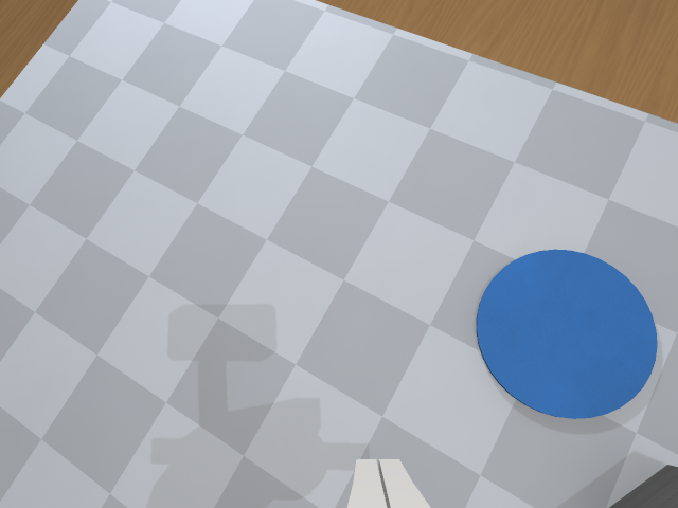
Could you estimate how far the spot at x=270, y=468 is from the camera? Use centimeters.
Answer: Depth: 26.0 cm.
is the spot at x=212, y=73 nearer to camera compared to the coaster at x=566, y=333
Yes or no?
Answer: No.
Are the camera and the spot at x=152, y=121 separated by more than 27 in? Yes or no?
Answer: No.
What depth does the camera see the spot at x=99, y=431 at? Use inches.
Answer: The depth is 11.1 in.
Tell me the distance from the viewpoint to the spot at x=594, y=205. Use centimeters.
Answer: Roughly 27.6 cm.
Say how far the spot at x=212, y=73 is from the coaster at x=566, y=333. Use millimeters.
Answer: Straight line: 292 mm.
